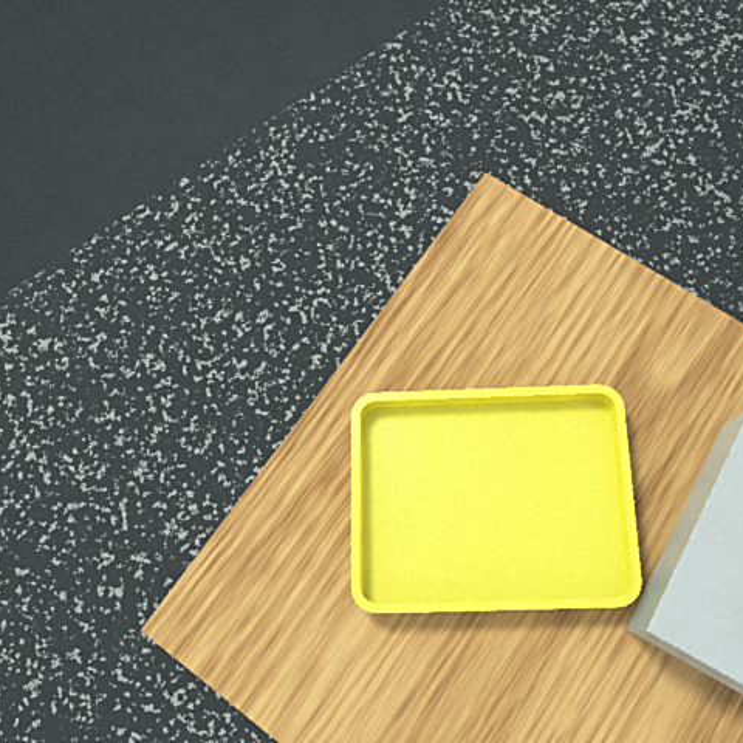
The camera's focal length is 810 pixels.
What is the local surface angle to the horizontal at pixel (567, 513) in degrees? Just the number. 0
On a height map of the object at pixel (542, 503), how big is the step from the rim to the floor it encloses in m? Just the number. 0.012
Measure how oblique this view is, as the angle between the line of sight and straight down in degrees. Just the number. 18
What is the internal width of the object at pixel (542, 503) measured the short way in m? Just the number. 0.088
